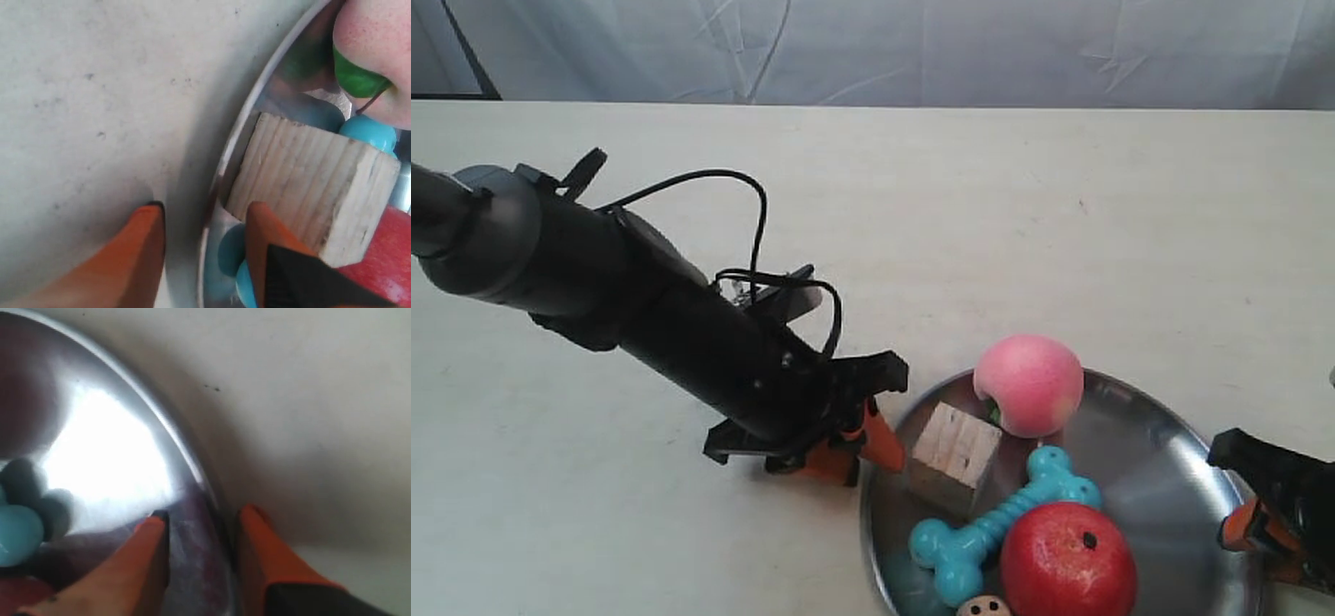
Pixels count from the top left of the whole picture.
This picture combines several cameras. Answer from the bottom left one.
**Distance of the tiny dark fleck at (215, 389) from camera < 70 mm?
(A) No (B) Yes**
(A) No

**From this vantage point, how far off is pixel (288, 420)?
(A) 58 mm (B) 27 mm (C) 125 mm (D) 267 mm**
(C) 125 mm

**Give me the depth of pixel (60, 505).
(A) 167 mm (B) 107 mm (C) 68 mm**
(A) 167 mm

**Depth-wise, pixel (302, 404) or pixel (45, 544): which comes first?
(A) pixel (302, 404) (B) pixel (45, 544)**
(A) pixel (302, 404)

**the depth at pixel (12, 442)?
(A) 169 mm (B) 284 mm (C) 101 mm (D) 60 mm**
(A) 169 mm

